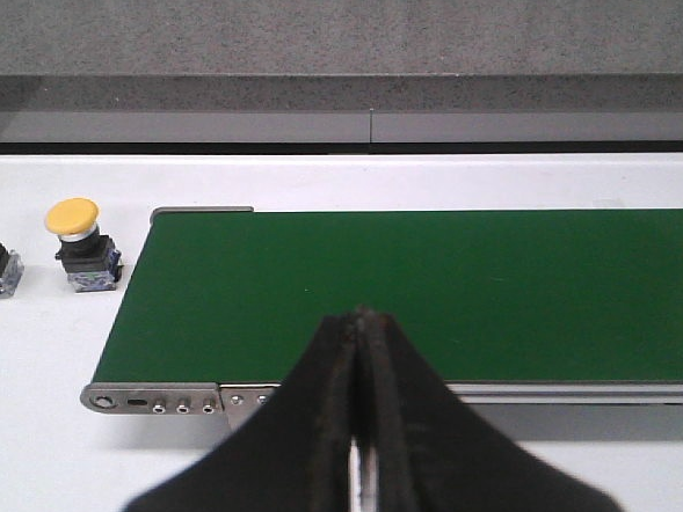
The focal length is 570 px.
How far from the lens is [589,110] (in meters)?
0.558

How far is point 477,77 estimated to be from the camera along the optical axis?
52.7 centimetres

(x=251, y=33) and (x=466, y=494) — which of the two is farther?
(x=251, y=33)

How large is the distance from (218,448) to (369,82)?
0.501 metres

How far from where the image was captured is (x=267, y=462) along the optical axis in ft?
0.228

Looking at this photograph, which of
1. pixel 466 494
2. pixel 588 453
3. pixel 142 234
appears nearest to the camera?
pixel 466 494

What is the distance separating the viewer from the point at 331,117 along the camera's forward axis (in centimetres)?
57.5

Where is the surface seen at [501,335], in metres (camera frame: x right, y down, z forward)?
(0.100, 0.049, 0.357)

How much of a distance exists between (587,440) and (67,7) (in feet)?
2.213

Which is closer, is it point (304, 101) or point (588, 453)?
point (588, 453)

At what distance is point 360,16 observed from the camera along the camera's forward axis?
61.8 cm

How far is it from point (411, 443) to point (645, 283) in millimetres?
366

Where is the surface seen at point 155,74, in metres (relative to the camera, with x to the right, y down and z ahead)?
(-0.176, -0.172, 0.536)

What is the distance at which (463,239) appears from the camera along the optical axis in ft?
1.368

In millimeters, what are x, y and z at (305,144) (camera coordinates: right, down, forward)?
(-39, -121, 607)

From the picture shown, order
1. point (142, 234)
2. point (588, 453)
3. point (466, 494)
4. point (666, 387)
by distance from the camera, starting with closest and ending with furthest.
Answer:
point (466, 494)
point (666, 387)
point (588, 453)
point (142, 234)

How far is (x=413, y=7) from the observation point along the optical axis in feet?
2.082

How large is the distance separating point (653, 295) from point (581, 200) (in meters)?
0.189

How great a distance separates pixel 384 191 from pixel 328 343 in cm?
46.6

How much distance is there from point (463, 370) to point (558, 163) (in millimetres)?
331

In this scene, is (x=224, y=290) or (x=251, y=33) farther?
(x=251, y=33)

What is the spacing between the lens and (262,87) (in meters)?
0.542

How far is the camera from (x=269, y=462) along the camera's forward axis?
6.9 cm
